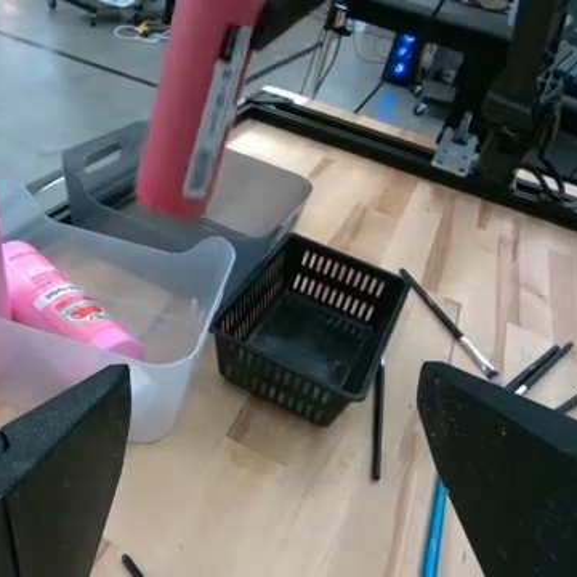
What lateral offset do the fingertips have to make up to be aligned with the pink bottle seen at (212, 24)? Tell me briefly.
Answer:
Maybe 19 mm to the left.
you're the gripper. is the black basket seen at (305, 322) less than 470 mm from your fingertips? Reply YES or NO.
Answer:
YES.
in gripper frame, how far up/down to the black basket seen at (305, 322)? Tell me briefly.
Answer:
Go 121 mm down.
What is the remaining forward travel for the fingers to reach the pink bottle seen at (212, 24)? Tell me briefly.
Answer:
196 mm forward.
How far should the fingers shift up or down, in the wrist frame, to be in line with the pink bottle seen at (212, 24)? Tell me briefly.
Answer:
Move 94 mm up.
